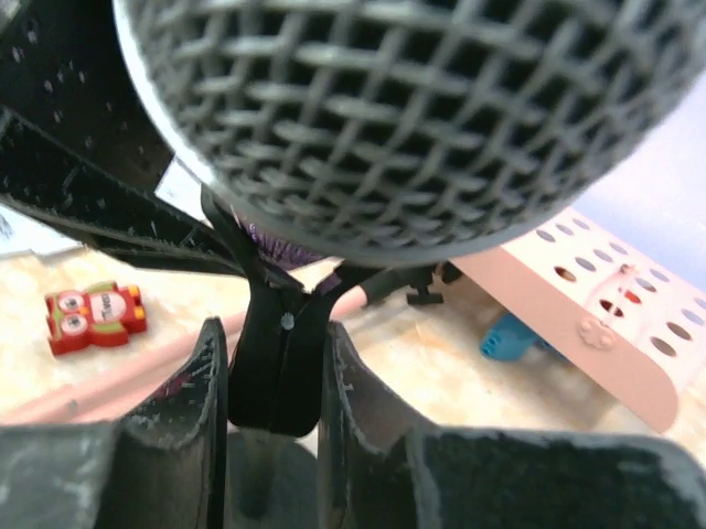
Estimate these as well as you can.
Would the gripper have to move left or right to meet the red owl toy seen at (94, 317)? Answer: I'd say left.
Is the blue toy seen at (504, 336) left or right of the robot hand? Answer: The answer is right.
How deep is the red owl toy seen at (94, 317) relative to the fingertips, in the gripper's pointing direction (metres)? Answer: 0.122 m more.
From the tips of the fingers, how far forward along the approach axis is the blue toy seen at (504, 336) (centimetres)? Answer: Roughly 12.9 cm ahead of the tips.
